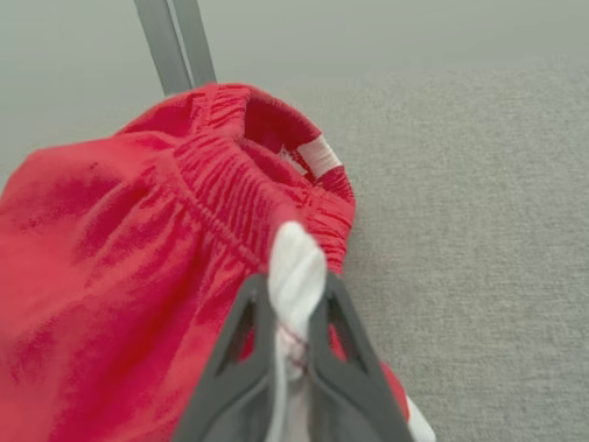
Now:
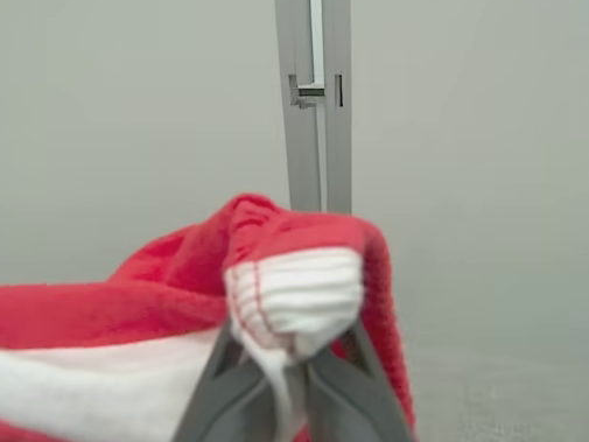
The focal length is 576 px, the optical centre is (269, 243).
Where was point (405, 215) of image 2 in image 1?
[249, 4]
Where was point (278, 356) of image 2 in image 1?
moved
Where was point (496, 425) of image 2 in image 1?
[316, 101]
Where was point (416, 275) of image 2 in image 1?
[273, 65]
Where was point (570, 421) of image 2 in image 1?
[377, 86]
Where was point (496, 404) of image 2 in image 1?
[318, 91]
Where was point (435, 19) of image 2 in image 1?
out of view
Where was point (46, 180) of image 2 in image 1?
out of view
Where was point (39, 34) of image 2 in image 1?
out of view
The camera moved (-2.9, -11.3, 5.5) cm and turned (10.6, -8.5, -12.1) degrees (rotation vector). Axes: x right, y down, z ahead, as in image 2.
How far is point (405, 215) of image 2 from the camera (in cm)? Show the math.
Match in image 1: (249, 4)
Lens distortion: small
Without the rotation = (249, 4) rotated by (-10.6, 8.5, 12.1) degrees = (371, 129)
Shift in y = 129 - 215 = -86 px
Pixels from centre = 129 - 243 = -114 px
Depth = (focal length · move down - pixels from centre · move ahead) / shift = (576 · (-11.3) - (-114) · 5.5) / (-86) = (-6508.8 - (-627)) / (-86) = -5881.8 / (-86) = 68.4 cm
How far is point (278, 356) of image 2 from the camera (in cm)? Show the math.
Match in image 1: it moved, so can't triangulate
Depth ≈ 8.3 cm
